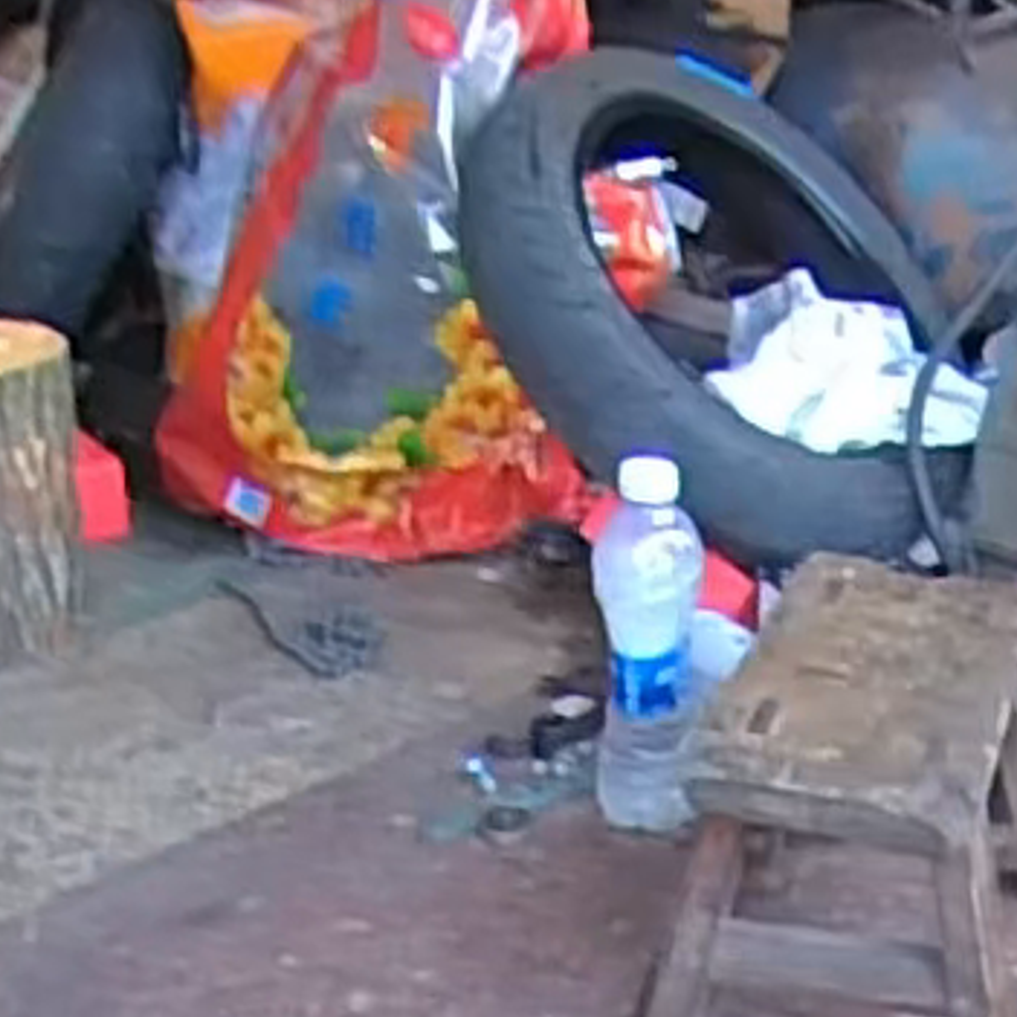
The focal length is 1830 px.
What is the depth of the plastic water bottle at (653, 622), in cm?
108.5
